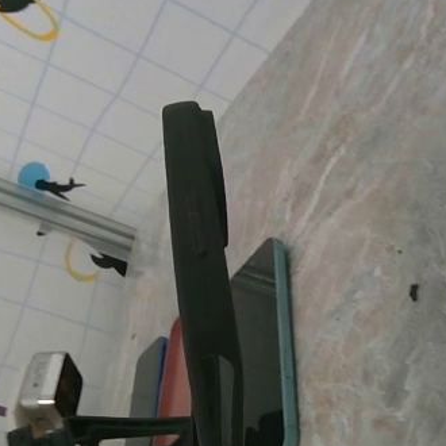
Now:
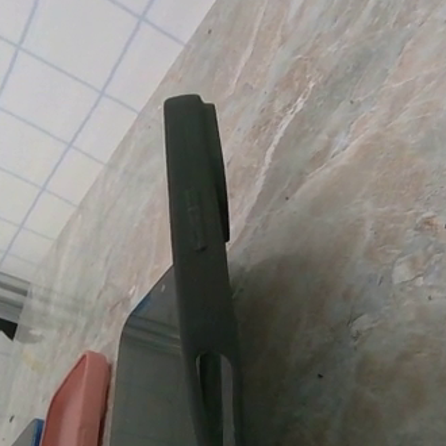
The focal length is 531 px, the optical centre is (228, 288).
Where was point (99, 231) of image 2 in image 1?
hidden
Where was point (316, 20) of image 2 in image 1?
[357, 89]
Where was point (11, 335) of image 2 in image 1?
[122, 272]
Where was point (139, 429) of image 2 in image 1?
[240, 343]
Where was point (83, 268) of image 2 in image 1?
hidden
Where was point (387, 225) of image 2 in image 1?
[375, 244]
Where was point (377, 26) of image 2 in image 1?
[388, 114]
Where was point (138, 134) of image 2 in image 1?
[230, 125]
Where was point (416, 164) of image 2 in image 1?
[392, 213]
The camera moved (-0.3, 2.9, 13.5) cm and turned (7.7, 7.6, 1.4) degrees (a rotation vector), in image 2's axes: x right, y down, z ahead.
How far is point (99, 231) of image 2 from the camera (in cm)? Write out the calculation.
In image 1: hidden, so can't triangulate
Estimated depth ≈ 41.6 cm
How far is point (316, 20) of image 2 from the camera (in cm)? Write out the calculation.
In image 1: (357, 89)
Lens distortion: small
With the camera's turn undone = (357, 89) rotated by (-7.7, -7.6, -1.4) degrees = (277, 168)
Shift in y = 168 − 20 = 148 px
Pixels from centre = 168 − 288 = -120 px
Depth = (focal length × move down − pixels from centre × move ahead) / shift = (531 × 2.9 − (-120) × 13.5) / 148 = (1539.9 − (-1620)) / 148 = 3159.9 / 148 = 21.4 cm
